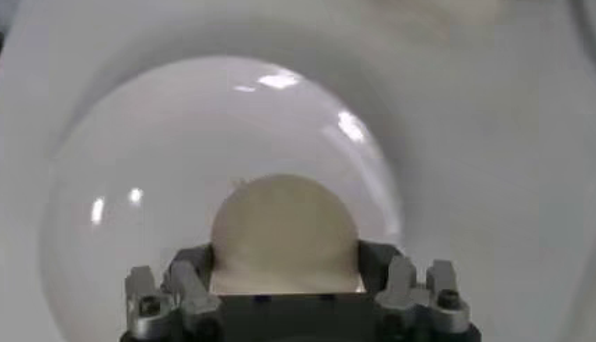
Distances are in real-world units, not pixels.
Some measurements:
Input: From the spot at <60, 249>, how far is the spot at <29, 103>?
Output: 13.0 centimetres
Input: From the spot at <368, 32>, how far is the spot at <432, 170>?
Output: 14.5 centimetres
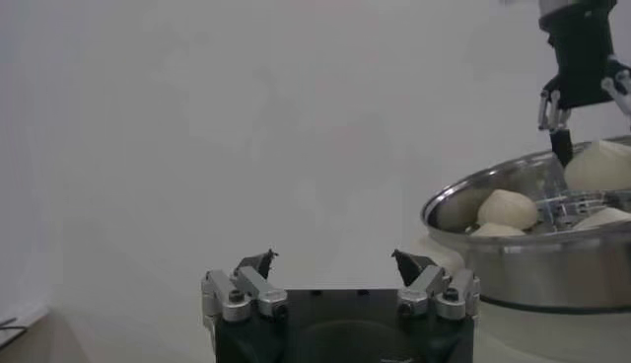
Input: From the spot at <560, 129>, how far is the spot at <16, 160>?
Output: 84.9 centimetres
Input: From the spot at <192, 309>, how far is the spot at <373, 34>?
Output: 64.1 centimetres
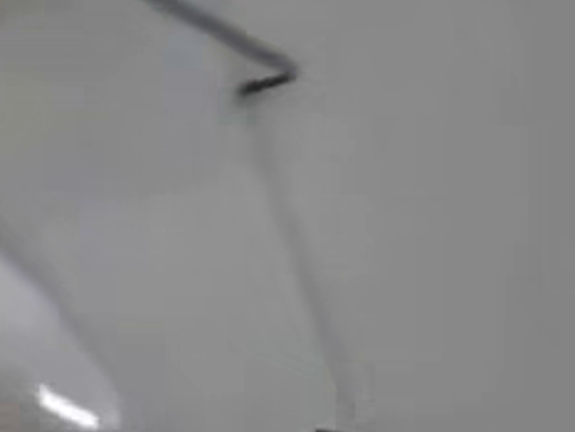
Input: From the spot at <235, 156>, how far is the spot at <361, 174>?
Output: 11.8 centimetres
Input: From the spot at <181, 80>, how far is the spot at <314, 144>?
Output: 11.5 centimetres
